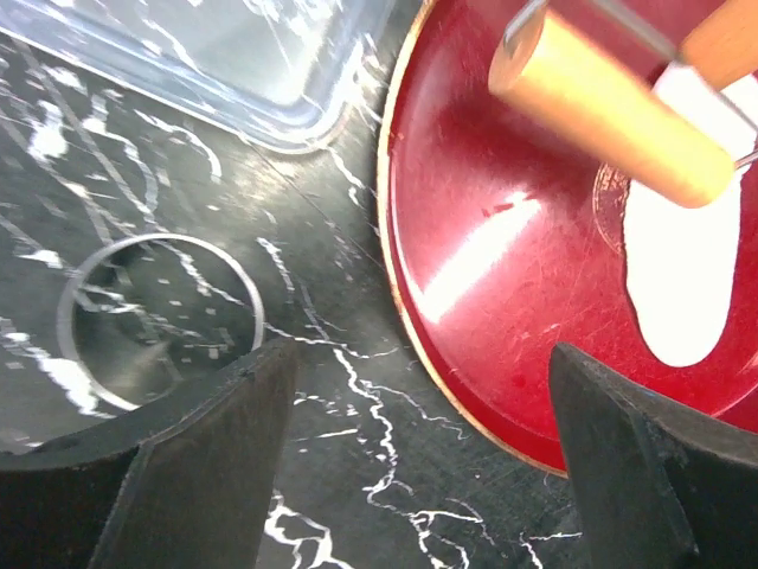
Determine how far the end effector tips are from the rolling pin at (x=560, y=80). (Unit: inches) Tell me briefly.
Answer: The rolling pin at (x=560, y=80) lies roughly 3.9 inches from the fingertips.
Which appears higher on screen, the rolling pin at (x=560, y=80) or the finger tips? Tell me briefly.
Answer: In the image, the rolling pin at (x=560, y=80) appears higher than the finger tips.
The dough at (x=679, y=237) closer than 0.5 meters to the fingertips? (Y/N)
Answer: Y.
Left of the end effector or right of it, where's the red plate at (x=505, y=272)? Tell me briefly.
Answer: In this image, the red plate at (x=505, y=272) sits on the gripper's right.
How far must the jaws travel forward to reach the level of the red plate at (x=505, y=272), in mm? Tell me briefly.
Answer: The approach depth from the fingertips to the red plate at (x=505, y=272) is about 90 millimeters.
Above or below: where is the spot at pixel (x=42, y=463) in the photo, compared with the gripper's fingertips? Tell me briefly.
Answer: The spot at pixel (x=42, y=463) appears below the gripper's fingertips in the photo.
